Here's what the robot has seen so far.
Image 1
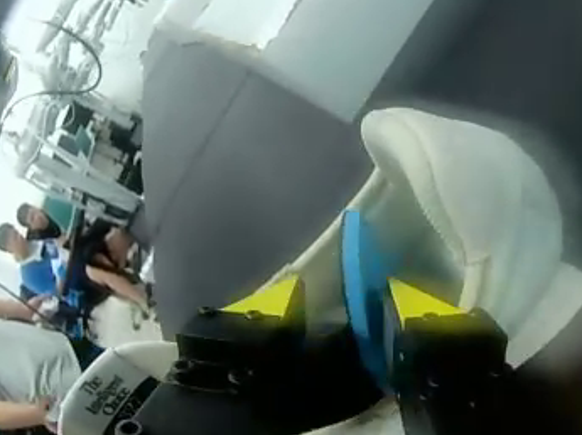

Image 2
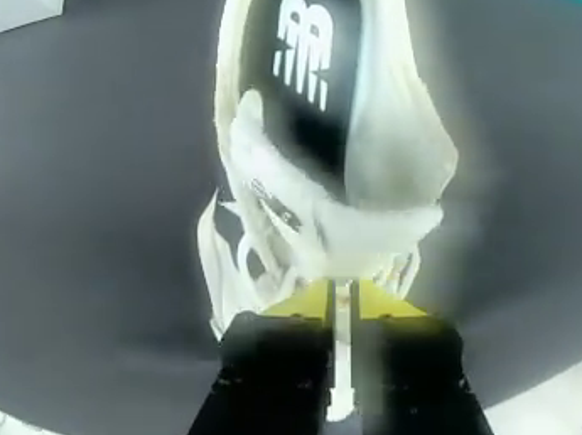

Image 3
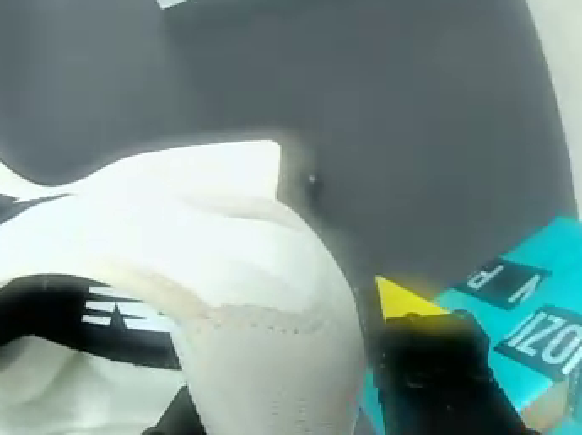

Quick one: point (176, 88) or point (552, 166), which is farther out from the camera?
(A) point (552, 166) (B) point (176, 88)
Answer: A
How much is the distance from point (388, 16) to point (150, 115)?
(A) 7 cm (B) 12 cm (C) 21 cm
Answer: C
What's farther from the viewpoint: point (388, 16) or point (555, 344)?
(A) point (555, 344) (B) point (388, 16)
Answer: B
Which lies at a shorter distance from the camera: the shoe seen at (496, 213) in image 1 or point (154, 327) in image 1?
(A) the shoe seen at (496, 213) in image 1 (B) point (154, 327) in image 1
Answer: A
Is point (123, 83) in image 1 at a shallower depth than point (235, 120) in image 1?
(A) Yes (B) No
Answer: B
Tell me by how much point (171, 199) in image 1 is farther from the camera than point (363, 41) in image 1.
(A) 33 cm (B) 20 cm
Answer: A
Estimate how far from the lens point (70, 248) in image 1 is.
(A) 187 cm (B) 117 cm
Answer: A
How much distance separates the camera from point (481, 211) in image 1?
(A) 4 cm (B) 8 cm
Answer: B
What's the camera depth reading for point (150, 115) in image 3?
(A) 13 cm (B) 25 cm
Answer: B
